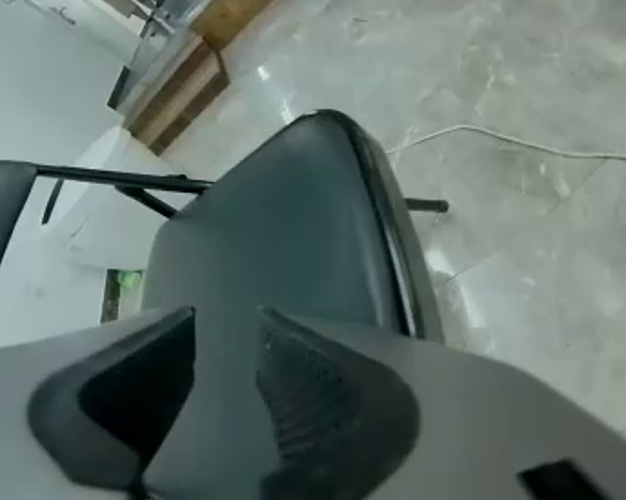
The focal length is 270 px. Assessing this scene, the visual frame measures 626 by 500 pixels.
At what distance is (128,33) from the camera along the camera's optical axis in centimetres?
230.9

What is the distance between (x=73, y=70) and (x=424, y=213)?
2670 mm

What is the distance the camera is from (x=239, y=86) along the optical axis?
1207 millimetres

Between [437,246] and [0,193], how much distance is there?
2.490 feet

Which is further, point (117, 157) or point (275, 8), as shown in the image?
point (275, 8)

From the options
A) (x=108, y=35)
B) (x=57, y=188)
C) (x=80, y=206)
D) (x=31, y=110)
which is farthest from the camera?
(x=108, y=35)

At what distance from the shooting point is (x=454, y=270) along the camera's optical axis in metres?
0.588

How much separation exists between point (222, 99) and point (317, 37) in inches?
23.70

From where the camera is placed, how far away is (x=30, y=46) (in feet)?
3.216

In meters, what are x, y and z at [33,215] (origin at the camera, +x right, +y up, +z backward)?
(-1.348, 0.085, -0.907)

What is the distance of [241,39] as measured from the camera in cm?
137.4

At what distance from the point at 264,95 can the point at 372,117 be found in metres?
0.563

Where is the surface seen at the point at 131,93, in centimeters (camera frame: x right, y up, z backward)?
(-138.7, 120.8, -160.0)

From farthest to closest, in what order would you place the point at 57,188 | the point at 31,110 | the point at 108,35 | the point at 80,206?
1. the point at 108,35
2. the point at 31,110
3. the point at 57,188
4. the point at 80,206

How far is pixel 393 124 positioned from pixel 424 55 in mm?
257

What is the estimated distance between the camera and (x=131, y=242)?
947 millimetres

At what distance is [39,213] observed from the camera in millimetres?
935

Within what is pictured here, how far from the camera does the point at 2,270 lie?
720mm

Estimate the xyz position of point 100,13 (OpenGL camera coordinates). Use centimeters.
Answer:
(-254.0, 296.2, -192.3)

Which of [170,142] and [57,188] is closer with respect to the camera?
[57,188]

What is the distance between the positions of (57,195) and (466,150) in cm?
141.5

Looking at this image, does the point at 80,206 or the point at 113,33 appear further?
the point at 113,33

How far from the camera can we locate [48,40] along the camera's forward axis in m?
1.154
